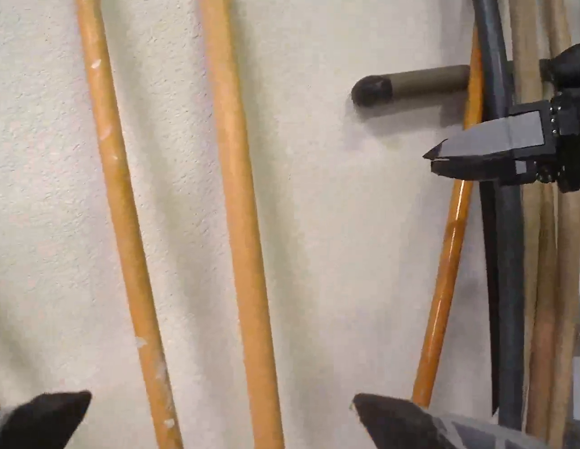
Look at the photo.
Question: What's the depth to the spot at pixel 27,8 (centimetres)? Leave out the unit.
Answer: 41.2

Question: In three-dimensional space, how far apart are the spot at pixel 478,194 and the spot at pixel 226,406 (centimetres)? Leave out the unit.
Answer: 47.3

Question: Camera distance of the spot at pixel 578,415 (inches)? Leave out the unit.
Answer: 27.2

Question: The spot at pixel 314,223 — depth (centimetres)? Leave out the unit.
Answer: 57.5

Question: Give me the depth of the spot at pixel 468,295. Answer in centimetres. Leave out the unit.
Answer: 70.0

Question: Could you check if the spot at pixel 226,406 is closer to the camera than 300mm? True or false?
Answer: False

